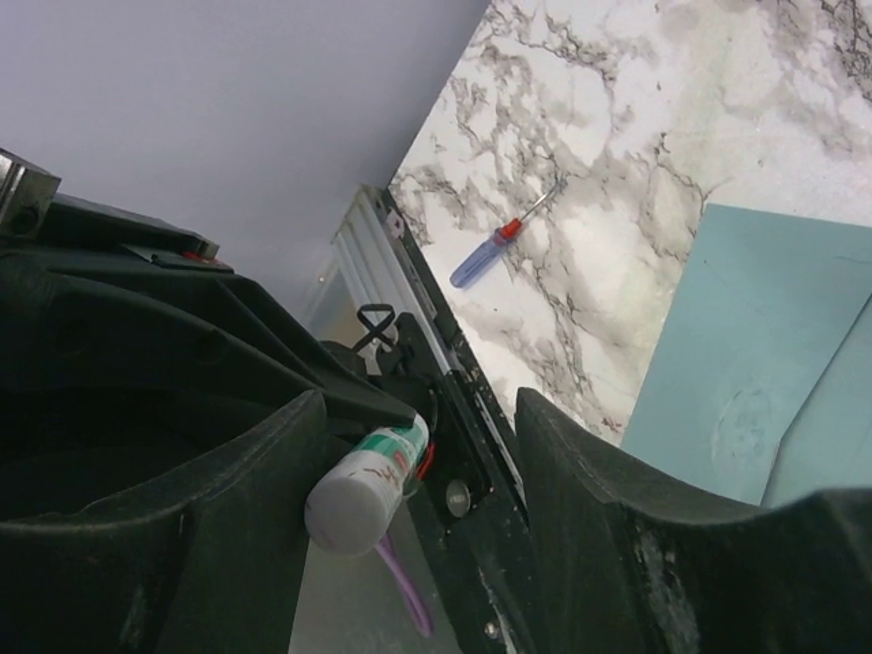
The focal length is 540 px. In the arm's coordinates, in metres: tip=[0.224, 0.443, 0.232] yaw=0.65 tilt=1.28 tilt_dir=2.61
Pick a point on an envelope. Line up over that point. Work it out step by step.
Envelope: pixel (752, 395)
Spot straight below the gripper: (419, 400)
Error right in the picture ≈ 0.001 m
Error up in the picture ≈ 0.012 m
Picture right, in the arm's axes = (cos(yaw), sin(yaw)) = (cos(0.65), sin(0.65)) = (0.796, 0.605)
Picture up, in the arm's axes = (-sin(yaw), cos(yaw)) = (-0.605, 0.796)
Move = error right * picture right + error up * picture up = 0.001 * (0.796, 0.605) + 0.012 * (-0.605, 0.796) = (-0.006, 0.010) m
Goal = tip + move = (0.224, 0.443) + (-0.006, 0.010) = (0.218, 0.453) m
Distance to move = sqrt((-0.006)^2 + 0.010^2) = 0.012 m
Already lined up (within 0.02 m)? 0.012 < 0.02, so yes
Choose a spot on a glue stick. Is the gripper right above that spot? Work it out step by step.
Glue stick: pixel (352, 504)
Spot straight below the gripper: (419, 400)
Error right in the picture ≈ 0.008 m (measured in the arm's xy plane; from this camera angle, the point appears left of the landing spot)
Error up in the picture ≈ -0.026 m
Picture right, in the arm's axes = (cos(yaw), sin(yaw)) = (cos(0.65), sin(0.65)) = (0.796, 0.605)
Picture up, in the arm's axes = (-sin(yaw), cos(yaw)) = (-0.605, 0.796)
Move = error right * picture right + error up * picture up = 0.008 * (0.796, 0.605) + (-0.026) * (-0.605, 0.796) = (0.022, -0.016) m
Goal = tip + move = (0.224, 0.443) + (0.022, -0.016) = (0.246, 0.427) m
Distance to move = sqrt(0.022^2 + (-0.016)^2) = 0.027 m
Lined up (within 0.02 m)? 0.027 >= 0.02, so no
